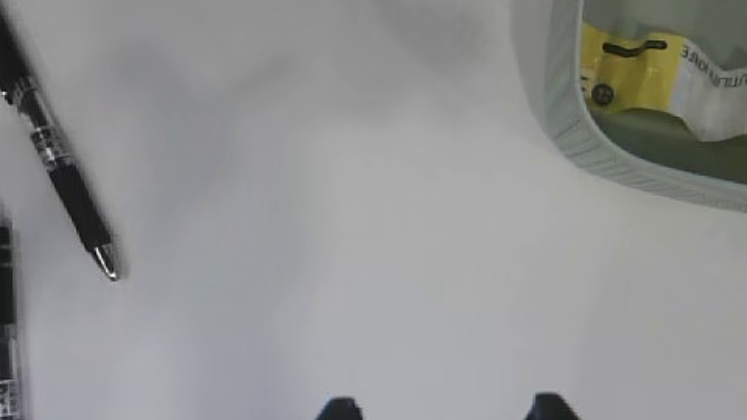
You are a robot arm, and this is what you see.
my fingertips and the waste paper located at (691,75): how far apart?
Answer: 11.3 in
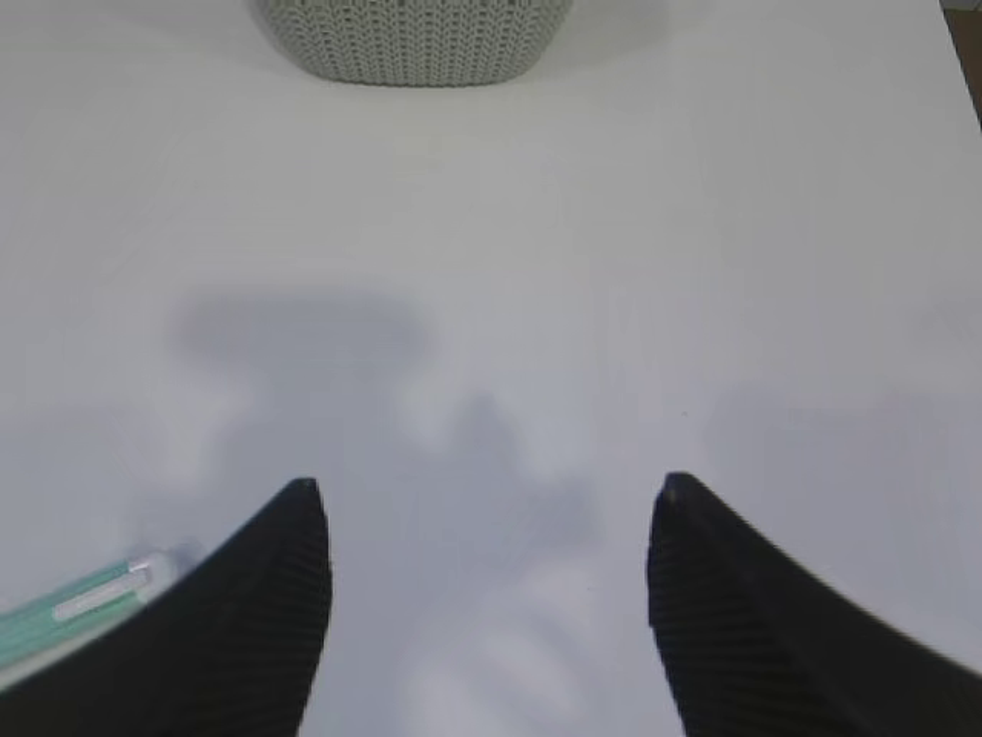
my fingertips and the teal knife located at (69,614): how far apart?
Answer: 7.6 in
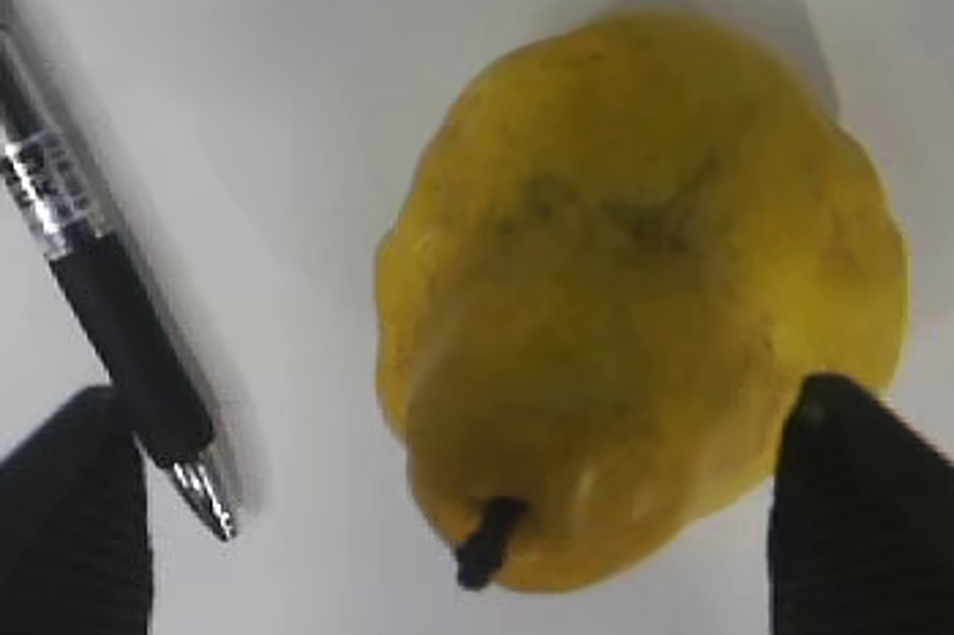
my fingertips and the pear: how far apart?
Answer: 1.4 in
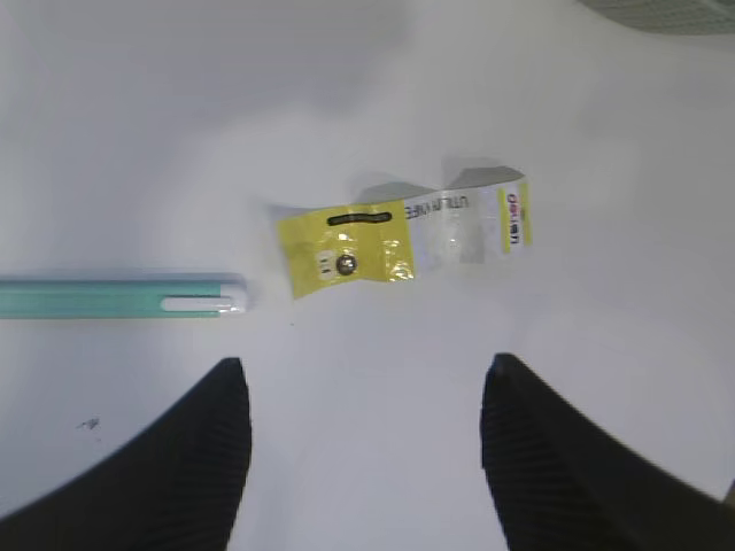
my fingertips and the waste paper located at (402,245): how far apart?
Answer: 6.1 in
